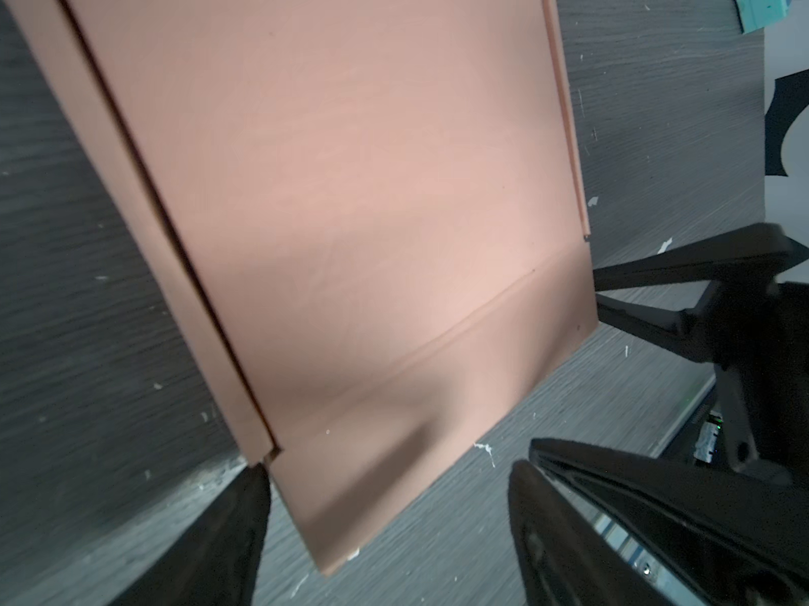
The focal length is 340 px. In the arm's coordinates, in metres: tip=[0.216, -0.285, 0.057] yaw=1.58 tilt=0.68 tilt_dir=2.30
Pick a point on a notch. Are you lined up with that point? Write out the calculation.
Notch: at (273, 452)
Where the gripper would land if it went straight down: (374, 477)
Offset right in the picture ≈ -0.028 m
Offset up in the picture ≈ 0.014 m
Picture right, in the arm's axes = (cos(yaw), sin(yaw)) = (cos(1.58), sin(1.58)) = (-0.009, 1.000)
Picture up, in the arm's axes = (-sin(yaw), cos(yaw)) = (-1.000, -0.009)
Move = offset right × picture right + offset up × picture up = -0.028 × (-0.009, 1.000) + 0.014 × (-1.000, -0.009) = (-0.014, -0.028) m
Goal = tip + move = (0.216, -0.285) + (-0.014, -0.028) = (0.202, -0.313) m
Length of the move = √((-0.014)² + (-0.028)²) = 0.031 m
Lined up (within 0.02 m)? 0.031 ≥ 0.02, so no
